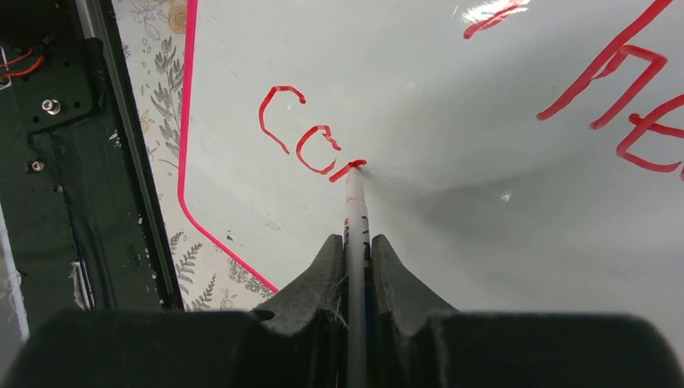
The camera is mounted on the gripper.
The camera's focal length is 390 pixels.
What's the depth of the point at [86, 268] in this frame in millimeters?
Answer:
approximately 347 mm
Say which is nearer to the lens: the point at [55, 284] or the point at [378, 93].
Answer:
the point at [378, 93]
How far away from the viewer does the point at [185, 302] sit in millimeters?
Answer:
approximately 335 mm
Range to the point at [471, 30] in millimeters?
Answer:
approximately 138 mm
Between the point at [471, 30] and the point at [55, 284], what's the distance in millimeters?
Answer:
approximately 387 mm
